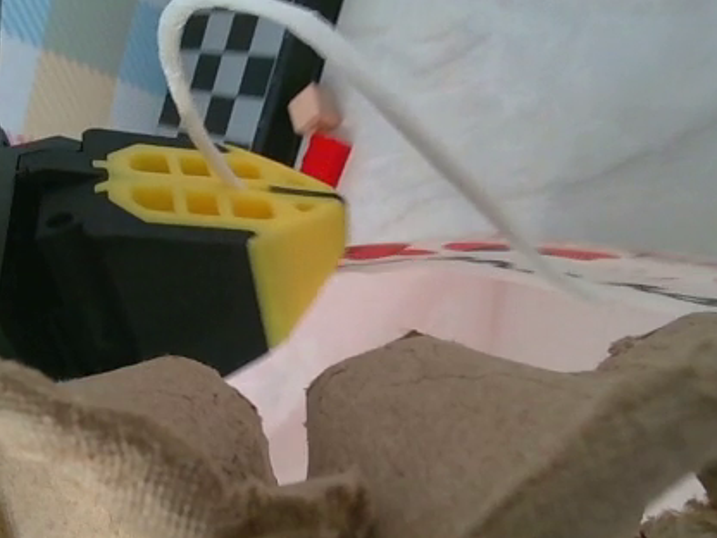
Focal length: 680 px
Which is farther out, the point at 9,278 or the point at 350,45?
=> the point at 350,45
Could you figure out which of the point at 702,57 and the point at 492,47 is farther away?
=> the point at 492,47
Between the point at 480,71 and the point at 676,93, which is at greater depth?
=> the point at 480,71
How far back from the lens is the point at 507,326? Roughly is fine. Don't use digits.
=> nineteen inches
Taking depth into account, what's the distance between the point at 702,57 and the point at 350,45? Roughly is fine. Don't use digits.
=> eleven inches
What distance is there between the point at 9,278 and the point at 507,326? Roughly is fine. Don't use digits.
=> fifteen inches
